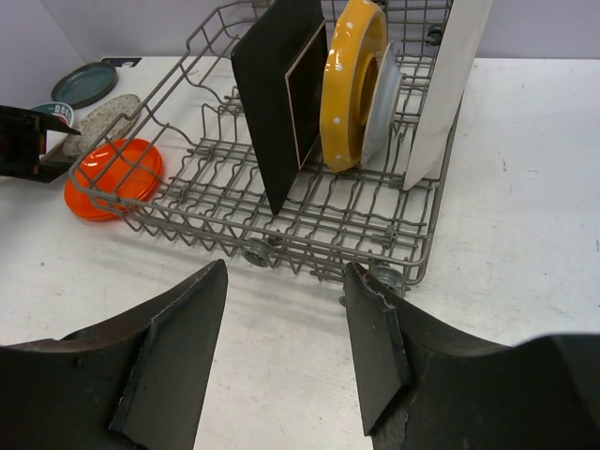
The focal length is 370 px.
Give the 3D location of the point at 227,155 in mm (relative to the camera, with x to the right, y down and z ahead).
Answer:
(-109, -112, 548)

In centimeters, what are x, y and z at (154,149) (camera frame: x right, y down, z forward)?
(-22.3, -12.3, 55.8)

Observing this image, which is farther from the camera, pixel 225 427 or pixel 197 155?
pixel 197 155

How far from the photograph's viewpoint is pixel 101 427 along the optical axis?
6.2 cm

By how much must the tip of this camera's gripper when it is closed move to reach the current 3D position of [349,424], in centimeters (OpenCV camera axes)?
(5.0, 15.6, 17.5)

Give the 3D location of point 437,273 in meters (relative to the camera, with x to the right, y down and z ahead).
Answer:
(0.146, 0.046, 0.389)

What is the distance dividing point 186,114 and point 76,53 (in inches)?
16.05

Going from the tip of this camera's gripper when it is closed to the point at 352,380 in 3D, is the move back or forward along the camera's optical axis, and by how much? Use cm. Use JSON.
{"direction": "forward", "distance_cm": 19.5}

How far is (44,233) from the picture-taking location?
1.754 feet

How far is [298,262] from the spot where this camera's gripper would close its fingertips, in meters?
0.261

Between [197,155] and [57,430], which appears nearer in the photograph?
[57,430]

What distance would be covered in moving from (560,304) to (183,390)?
378mm

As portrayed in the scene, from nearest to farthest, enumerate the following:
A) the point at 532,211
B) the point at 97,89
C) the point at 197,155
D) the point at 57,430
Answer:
the point at 57,430 → the point at 532,211 → the point at 197,155 → the point at 97,89

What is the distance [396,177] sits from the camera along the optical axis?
18.41 inches

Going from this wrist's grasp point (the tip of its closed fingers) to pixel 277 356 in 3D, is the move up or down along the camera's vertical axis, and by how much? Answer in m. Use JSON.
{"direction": "down", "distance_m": 0.111}

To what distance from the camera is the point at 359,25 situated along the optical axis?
1.147 ft

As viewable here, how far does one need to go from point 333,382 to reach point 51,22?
89.8cm

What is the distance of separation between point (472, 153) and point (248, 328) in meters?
0.354

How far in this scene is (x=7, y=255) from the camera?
1.721ft

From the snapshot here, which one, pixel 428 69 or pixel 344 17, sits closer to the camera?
pixel 344 17

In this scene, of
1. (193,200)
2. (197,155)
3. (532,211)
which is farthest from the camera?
(197,155)

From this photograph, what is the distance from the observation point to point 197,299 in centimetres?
10.7

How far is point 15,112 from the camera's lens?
0.508m

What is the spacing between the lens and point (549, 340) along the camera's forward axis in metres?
0.034

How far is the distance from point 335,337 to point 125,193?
37.1 centimetres

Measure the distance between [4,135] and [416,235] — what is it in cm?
55.2

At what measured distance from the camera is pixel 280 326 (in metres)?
0.388
